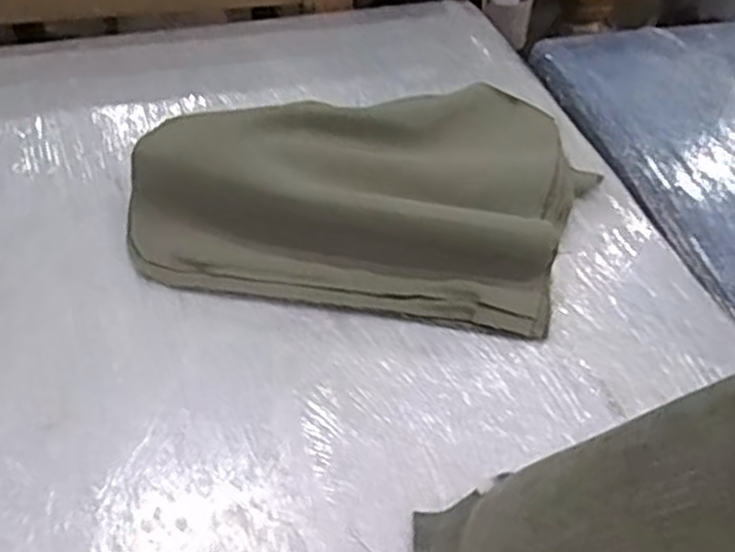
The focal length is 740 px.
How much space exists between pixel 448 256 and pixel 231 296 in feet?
0.776

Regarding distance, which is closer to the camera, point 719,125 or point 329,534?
point 329,534

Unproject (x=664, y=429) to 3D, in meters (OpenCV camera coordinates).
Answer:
(0.188, 0.097, 0.466)

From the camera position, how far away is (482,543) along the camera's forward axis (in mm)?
554

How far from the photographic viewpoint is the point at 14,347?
0.737 meters

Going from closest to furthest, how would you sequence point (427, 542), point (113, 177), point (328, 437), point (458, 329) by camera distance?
point (427, 542), point (328, 437), point (458, 329), point (113, 177)

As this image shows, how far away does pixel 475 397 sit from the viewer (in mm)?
716

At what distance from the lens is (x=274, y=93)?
3.488 ft

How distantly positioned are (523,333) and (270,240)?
0.290m

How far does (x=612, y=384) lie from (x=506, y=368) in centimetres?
10.4

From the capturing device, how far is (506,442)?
0.681 meters

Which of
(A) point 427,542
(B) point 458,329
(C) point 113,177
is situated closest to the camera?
(A) point 427,542

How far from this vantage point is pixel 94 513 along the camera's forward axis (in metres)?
0.626

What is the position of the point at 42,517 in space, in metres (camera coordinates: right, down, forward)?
(-0.271, 0.202, 0.622)

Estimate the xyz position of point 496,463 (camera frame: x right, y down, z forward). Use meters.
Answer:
(0.117, 0.169, 0.667)

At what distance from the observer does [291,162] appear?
82.6cm

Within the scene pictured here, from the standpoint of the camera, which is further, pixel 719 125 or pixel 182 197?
pixel 719 125

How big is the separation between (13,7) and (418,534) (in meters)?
1.014

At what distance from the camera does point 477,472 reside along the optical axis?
661 millimetres

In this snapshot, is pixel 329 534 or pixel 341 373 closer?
pixel 329 534

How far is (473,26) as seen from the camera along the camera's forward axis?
1.210 meters

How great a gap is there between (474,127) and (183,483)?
1.775 feet

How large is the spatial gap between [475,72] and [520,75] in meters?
0.068
